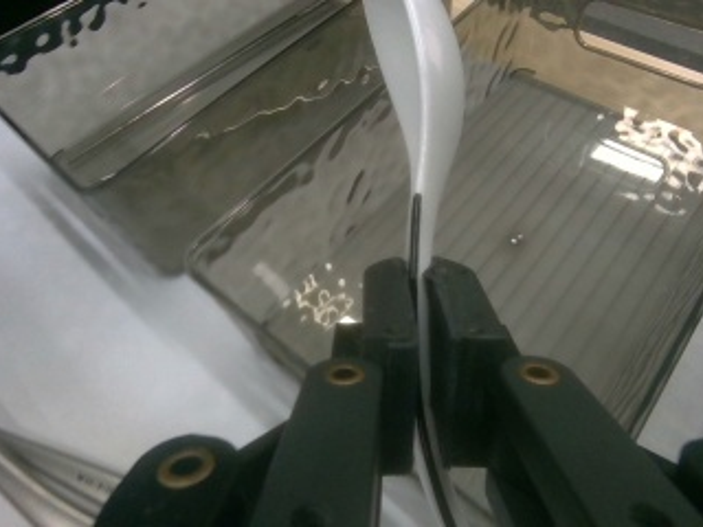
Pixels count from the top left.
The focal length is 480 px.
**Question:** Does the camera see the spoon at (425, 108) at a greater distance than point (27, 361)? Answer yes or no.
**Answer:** no

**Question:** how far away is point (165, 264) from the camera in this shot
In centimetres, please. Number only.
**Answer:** 26

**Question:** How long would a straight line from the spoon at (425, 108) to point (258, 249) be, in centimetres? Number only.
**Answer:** 12

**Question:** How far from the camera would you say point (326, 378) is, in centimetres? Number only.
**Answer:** 7

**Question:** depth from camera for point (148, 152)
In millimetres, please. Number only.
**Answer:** 210

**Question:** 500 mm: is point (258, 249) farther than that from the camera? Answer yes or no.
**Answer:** no

